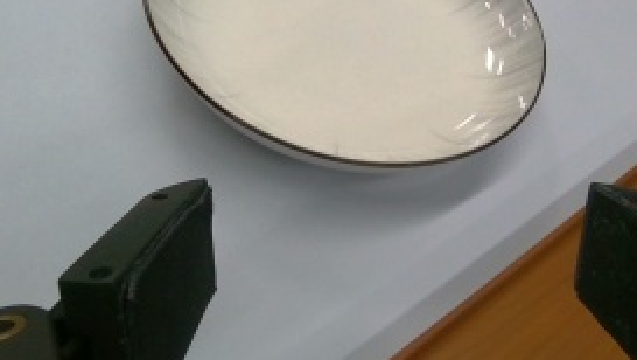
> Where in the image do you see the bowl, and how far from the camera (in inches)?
x=341, y=33, 10.0 in
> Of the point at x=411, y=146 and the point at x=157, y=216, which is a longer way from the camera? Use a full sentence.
Of the point at x=411, y=146 and the point at x=157, y=216, the more remote from the camera is the point at x=411, y=146.
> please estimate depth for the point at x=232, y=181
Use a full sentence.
In this image, the depth of the point at x=232, y=181 is roughly 8.1 in.
